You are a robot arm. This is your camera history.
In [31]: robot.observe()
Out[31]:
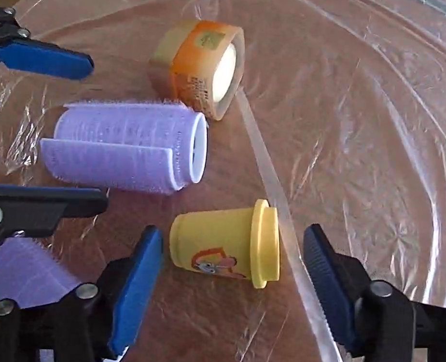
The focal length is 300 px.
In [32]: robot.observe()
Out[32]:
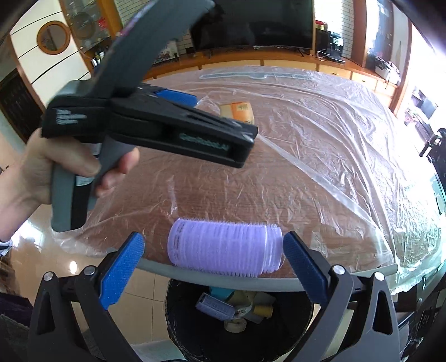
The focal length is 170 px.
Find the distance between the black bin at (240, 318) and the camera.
It's 28.6 cm away.
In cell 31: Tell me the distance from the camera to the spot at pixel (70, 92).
Depth: 17.9 cm.
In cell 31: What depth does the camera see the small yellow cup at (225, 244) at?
About 10.9 cm from the camera.
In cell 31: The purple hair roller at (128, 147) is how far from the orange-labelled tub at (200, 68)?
They're about 4.7 cm apart.
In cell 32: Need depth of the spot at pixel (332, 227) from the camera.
13.1 cm, roughly.
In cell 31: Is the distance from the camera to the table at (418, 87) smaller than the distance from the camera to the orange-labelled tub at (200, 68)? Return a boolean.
False
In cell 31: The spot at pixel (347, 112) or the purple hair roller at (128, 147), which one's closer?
The purple hair roller at (128, 147), I think.
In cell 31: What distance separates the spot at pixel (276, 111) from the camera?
16.0 cm.
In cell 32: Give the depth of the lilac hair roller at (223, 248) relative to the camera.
The depth is 10.8 cm.
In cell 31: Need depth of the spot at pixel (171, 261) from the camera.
It's about 13.4 cm away.
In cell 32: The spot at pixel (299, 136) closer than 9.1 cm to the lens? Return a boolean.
False
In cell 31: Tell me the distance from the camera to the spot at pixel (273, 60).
The spot at pixel (273, 60) sits about 17.5 cm away.
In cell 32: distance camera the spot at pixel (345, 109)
Depth: 21.7 cm.
